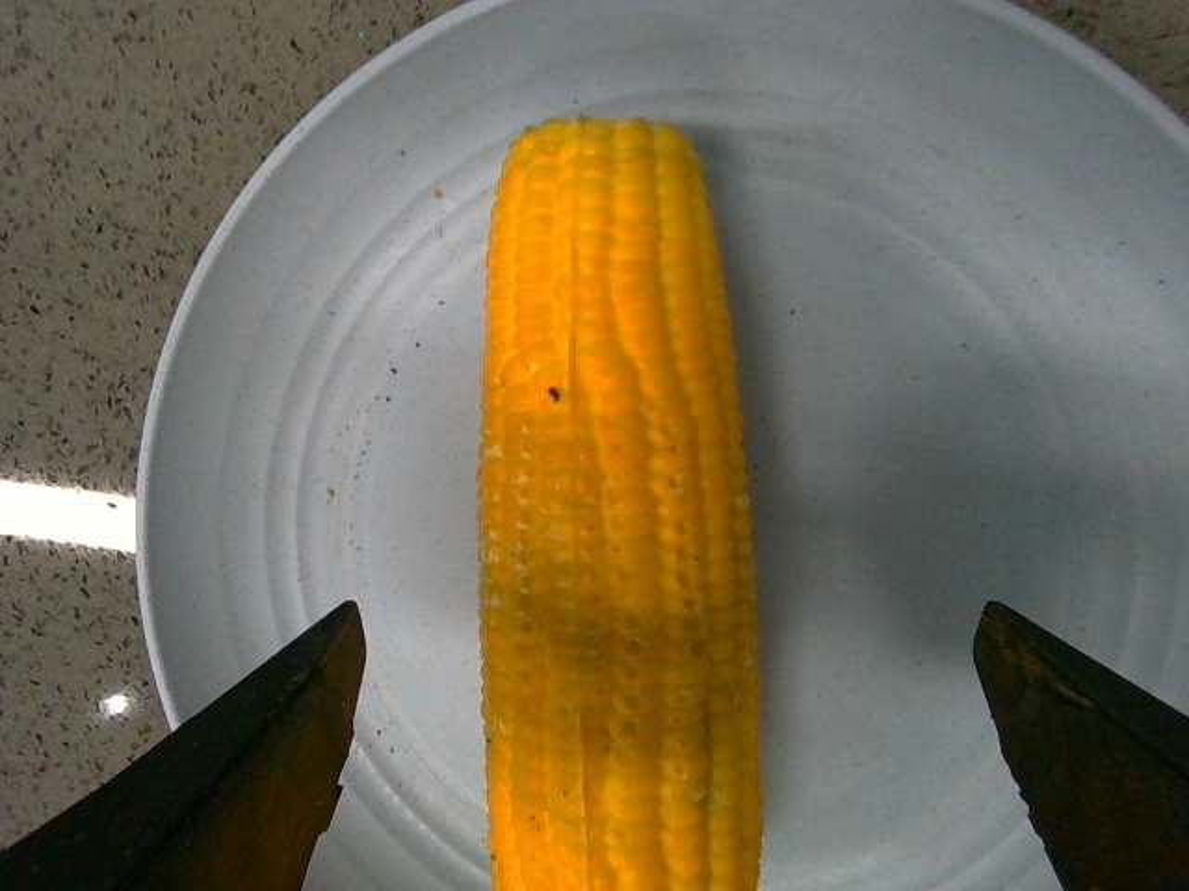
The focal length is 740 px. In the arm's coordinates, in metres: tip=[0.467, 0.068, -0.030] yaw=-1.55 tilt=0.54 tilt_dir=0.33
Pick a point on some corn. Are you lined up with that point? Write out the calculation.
Corn: at (617, 585)
Where the gripper would land: (660, 602)
Offset right in the picture ≈ -0.007 m
Offset up in the picture ≈ 0.003 m
Picture right, in the arm's axes = (cos(yaw), sin(yaw)) = (cos(-1.55), sin(-1.55)) = (0.021, -1.000)
Picture up, in the arm's axes = (-sin(yaw), cos(yaw)) = (1.000, 0.021)
Move = offset right * picture right + offset up * picture up = -0.007 * (0.021, -1.000) + 0.003 * (1.000, 0.021) = (0.003, 0.007) m
New position = tip + move = (0.467, 0.068) + (0.003, 0.007) = (0.470, 0.075) m
Length of the move = sqrt(0.003^2 + 0.007^2) = 0.008 m
Lined up (within 0.02 m)? 0.008 < 0.02, so yes
